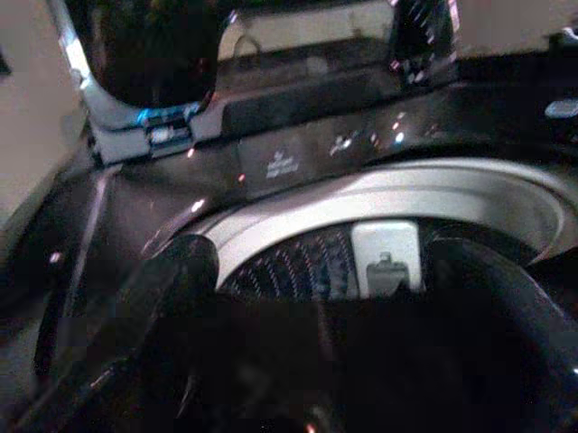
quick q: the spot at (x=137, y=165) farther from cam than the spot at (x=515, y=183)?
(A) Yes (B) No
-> B
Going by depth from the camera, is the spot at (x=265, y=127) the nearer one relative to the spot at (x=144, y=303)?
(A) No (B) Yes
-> A
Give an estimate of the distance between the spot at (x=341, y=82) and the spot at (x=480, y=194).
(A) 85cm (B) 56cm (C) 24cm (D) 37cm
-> C
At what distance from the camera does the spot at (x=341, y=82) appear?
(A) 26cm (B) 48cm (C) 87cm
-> B
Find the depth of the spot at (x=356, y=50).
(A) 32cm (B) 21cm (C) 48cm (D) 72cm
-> C
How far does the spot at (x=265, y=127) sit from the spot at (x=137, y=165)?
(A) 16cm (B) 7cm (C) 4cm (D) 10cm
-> A
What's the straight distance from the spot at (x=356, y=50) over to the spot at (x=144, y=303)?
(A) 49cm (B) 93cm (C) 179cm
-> A
